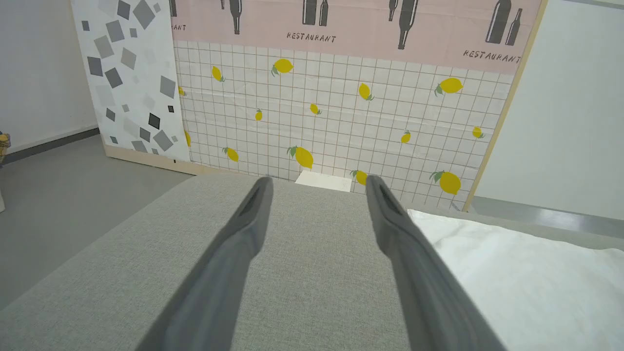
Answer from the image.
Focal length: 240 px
Q: How far do you reckon the spot at (96, 204) is from the tiled wall panel near (331, 112)?
A: ~105.6 cm
Q: Which one is more in the foreground, the spot at (503, 189) or the spot at (278, 25)?
A: the spot at (278, 25)
Q: Between the tiled wall panel near (331, 112) and the spot at (380, 306), which is nearer the lens?
A: the spot at (380, 306)
Q: How far from the camera would you say the spot at (96, 204) is?
A: ~98.9 cm
Q: How far is the spot at (429, 57) from where the picture was taken?
A: ~79.2 cm
